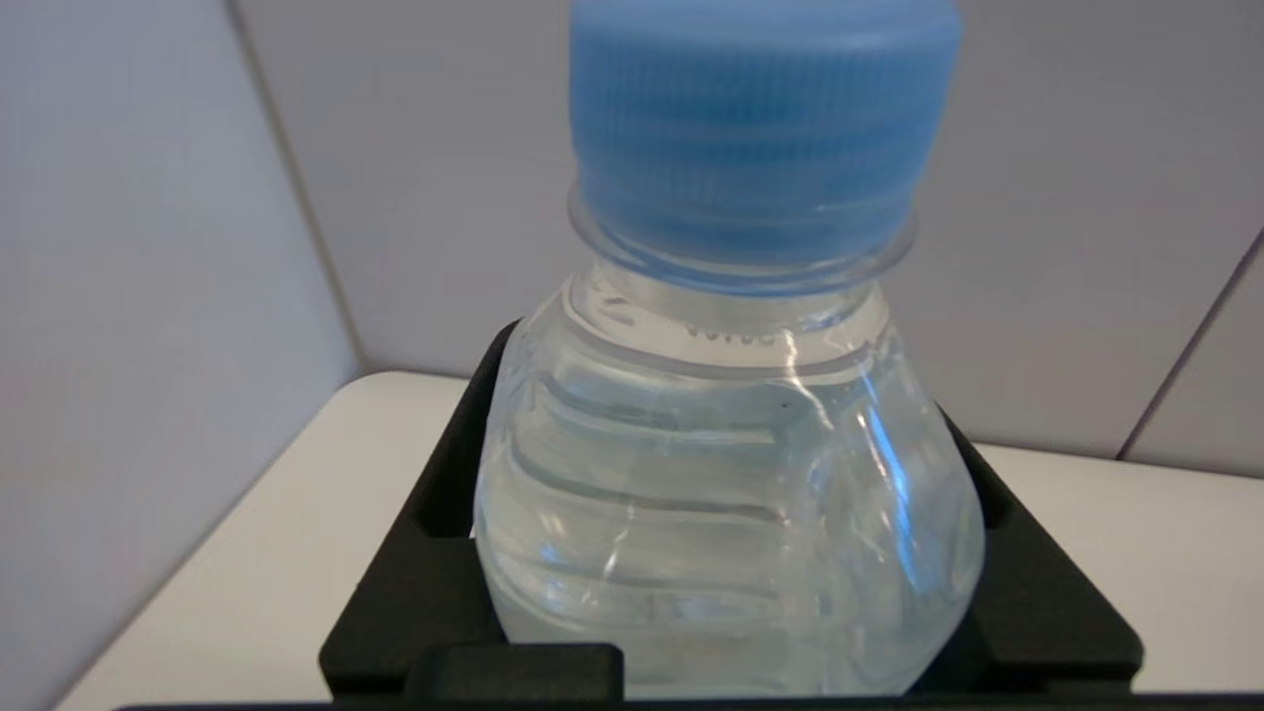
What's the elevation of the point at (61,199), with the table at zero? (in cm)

14.9 centimetres

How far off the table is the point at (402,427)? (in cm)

0.0 centimetres

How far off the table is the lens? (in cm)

23.1 centimetres

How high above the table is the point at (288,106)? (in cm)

15.3 centimetres

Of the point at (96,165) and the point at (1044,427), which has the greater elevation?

the point at (96,165)

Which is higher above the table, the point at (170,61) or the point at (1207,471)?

the point at (170,61)

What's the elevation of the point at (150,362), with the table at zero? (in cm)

8.3 centimetres

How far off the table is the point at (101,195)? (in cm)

14.6 centimetres

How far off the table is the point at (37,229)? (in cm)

14.4 centimetres

